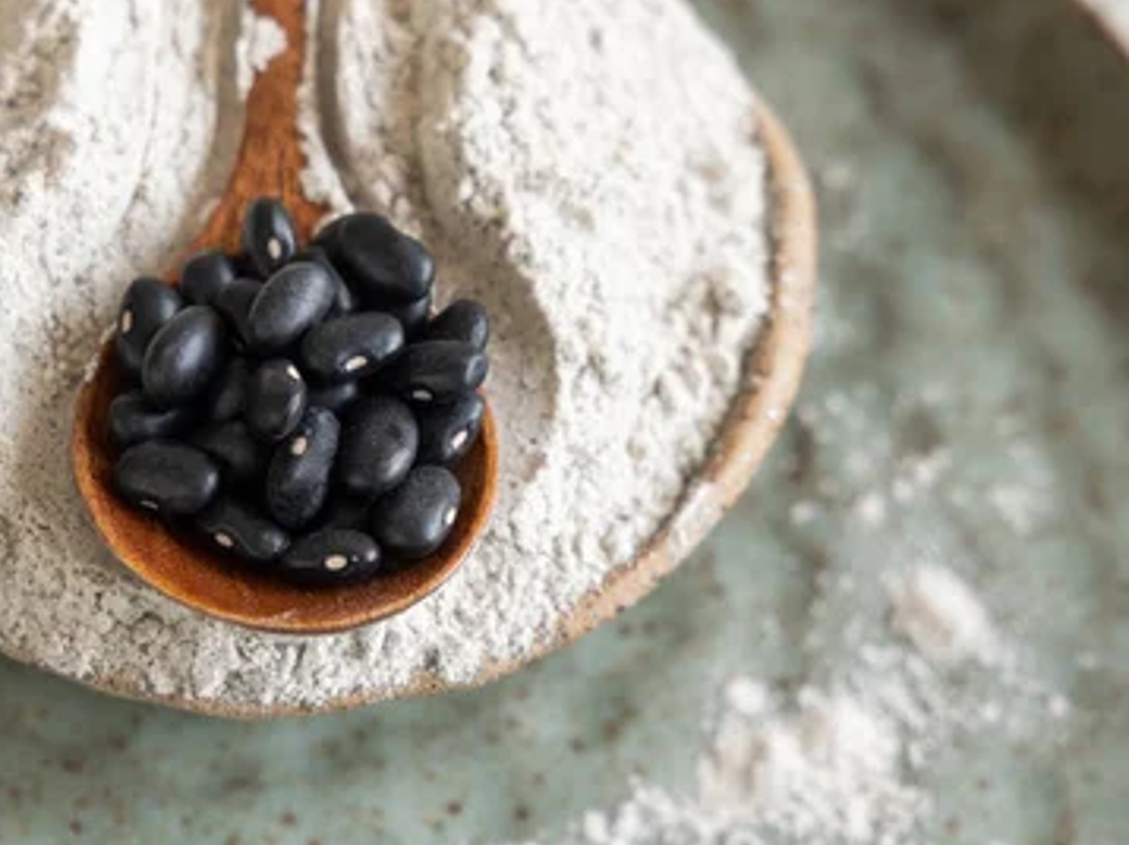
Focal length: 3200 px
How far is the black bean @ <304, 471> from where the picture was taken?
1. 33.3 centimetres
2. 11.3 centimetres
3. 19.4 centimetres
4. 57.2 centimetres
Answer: 1. 33.3 centimetres
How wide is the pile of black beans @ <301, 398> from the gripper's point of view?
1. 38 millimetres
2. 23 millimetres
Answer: 1. 38 millimetres
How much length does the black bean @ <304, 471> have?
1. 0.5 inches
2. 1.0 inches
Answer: 1. 0.5 inches
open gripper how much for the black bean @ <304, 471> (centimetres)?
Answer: 0.6 centimetres
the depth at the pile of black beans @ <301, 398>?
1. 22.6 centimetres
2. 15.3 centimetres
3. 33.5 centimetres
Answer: 3. 33.5 centimetres
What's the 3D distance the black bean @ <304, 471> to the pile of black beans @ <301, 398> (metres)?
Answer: 0.008 metres
